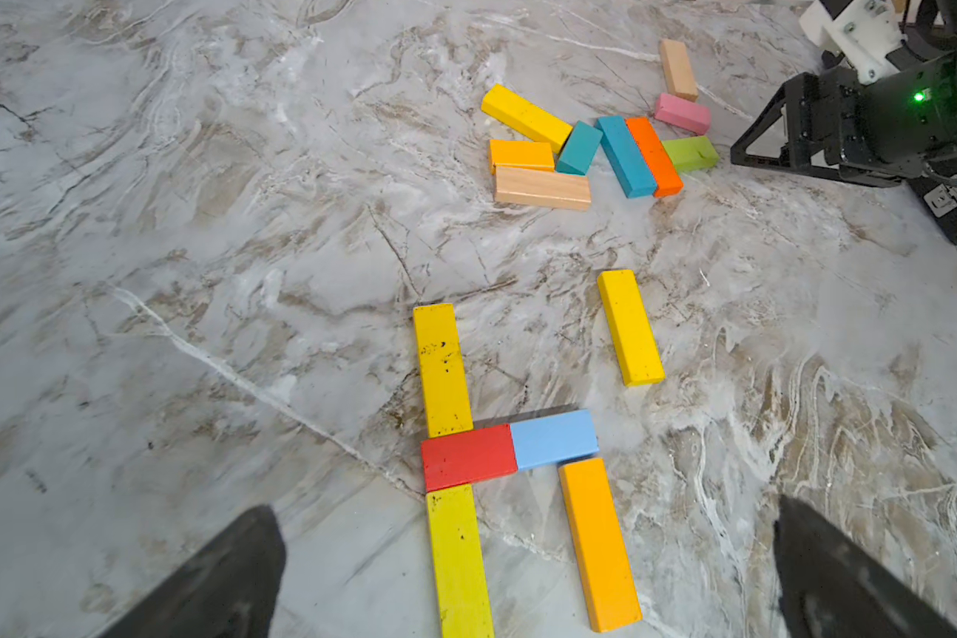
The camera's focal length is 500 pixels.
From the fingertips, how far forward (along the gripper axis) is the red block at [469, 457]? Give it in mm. 170 mm from the fingertips.
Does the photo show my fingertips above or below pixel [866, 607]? The fingertips appear above pixel [866, 607] in the photo.
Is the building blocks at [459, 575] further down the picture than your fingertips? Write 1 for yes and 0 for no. 1.
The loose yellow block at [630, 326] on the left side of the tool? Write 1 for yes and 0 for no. 0
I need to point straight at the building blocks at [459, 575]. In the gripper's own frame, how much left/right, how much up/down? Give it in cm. The alignment correction needed for the building blocks at [459, 575] in the tool frame is 3.9 cm to the left and 20.6 cm down.
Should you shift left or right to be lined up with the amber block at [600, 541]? Right.
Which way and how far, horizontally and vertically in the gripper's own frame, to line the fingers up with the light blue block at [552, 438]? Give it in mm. The in-plane displacement from the gripper axis to the light blue block at [552, 438] amounts to 19 mm to the right and 178 mm down.
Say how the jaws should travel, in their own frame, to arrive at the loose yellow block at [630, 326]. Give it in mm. The TCP reaches the loose yellow block at [630, 326] after a tool-frame translation of 85 mm to the right, 148 mm down and 269 mm forward.
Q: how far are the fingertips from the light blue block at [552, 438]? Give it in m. Looks like 0.259 m.
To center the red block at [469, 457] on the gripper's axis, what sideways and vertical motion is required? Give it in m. The in-plane displacement from the gripper axis to the red block at [469, 457] amounts to 0.037 m to the left and 0.174 m down.
